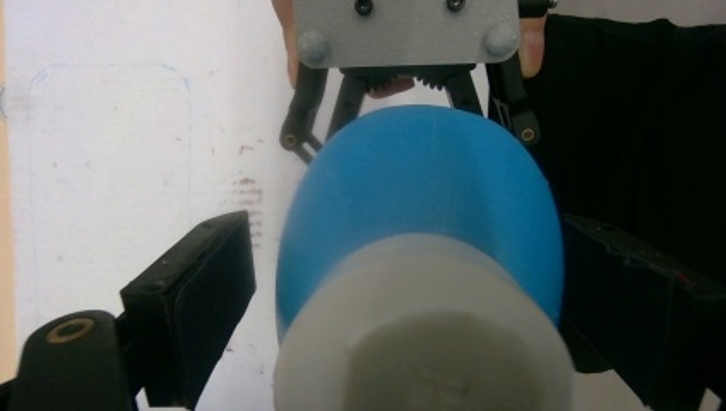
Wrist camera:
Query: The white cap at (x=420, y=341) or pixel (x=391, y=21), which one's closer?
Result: The white cap at (x=420, y=341), by the look of it.
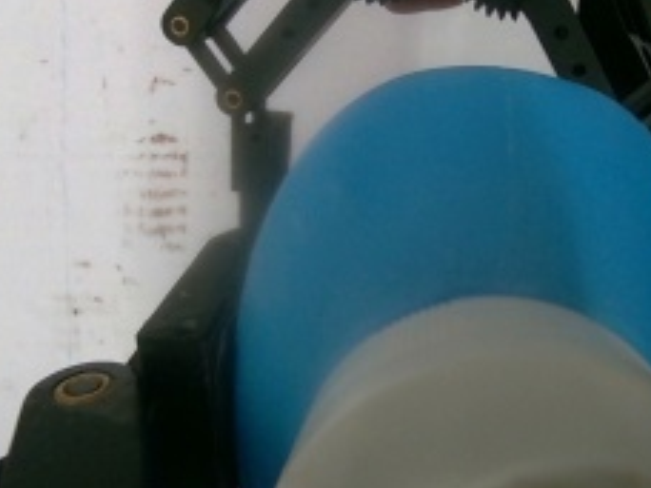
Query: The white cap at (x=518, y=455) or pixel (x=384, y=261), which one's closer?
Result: The white cap at (x=518, y=455), by the look of it.
